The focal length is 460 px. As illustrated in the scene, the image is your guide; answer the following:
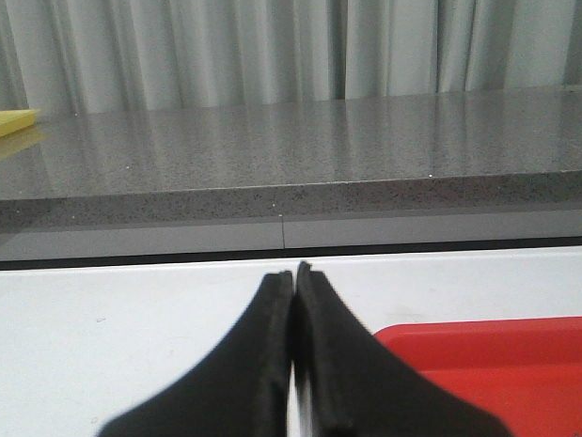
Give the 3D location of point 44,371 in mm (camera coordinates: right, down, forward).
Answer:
(-212, 131, 408)

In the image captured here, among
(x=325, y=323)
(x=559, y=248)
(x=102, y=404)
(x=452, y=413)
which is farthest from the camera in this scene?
(x=559, y=248)

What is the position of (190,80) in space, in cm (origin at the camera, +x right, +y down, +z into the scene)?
(-25.9, -35.6, 117.7)

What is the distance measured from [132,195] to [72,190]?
86mm

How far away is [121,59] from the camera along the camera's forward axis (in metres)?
1.146

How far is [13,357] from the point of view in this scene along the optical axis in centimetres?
42.7

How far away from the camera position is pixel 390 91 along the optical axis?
1.139 m

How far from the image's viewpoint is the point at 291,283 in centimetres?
11.7

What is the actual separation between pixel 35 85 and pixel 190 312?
0.930 meters

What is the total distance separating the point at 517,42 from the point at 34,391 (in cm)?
117.1

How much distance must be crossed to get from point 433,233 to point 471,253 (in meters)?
0.050

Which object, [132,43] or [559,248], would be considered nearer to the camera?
[559,248]

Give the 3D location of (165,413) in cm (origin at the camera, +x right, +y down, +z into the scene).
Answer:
(-1.7, 2.7, 6.5)

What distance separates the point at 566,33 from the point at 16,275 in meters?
1.199

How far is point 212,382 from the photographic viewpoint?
7.3cm

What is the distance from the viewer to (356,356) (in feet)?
0.261

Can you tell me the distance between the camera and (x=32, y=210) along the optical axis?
1.849ft

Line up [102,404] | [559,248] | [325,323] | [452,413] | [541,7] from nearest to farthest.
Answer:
[452,413]
[325,323]
[102,404]
[559,248]
[541,7]

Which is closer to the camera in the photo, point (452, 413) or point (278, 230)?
point (452, 413)

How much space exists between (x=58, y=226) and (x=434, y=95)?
0.871 metres

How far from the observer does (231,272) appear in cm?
54.5

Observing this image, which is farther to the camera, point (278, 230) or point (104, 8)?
point (104, 8)

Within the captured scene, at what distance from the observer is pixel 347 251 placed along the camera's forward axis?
1.882ft
